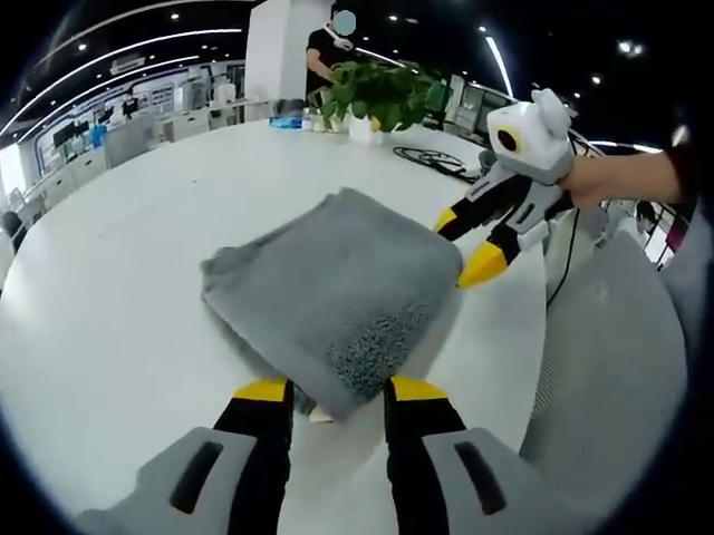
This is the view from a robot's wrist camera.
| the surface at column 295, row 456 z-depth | 4.3 inches |
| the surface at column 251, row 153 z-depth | 19.3 inches |
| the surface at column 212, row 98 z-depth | 81.5 inches |
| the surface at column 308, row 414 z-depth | 5.2 inches |
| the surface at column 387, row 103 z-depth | 20.3 inches |
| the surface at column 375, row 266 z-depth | 6.8 inches |
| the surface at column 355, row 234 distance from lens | 8.3 inches |
